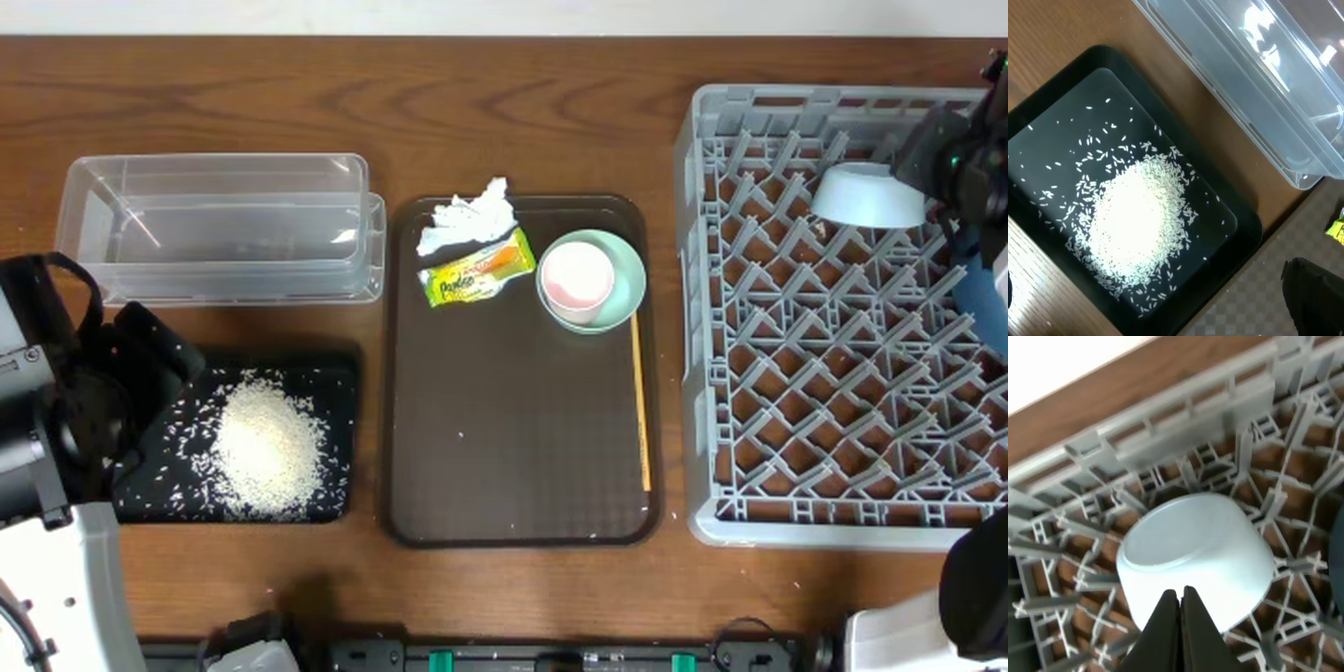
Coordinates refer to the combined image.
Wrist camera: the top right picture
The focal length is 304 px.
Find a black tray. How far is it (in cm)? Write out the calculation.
Pixel: (1030, 148)
Edges: (1029, 96), (1214, 292)
Size in pixels = sqrt((1214 - 1029)**2 + (292 - 96)**2) = 270 px
True size ~ 29.1 cm
Distance = focal length * true size / size in pixels = 304 * 29.1 / 270 = 32.8 cm
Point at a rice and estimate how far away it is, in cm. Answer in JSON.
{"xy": [1138, 215], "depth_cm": 34.2}
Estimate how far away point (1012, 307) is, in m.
0.322
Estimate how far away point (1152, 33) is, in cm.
35.1
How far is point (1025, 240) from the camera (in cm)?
32.5
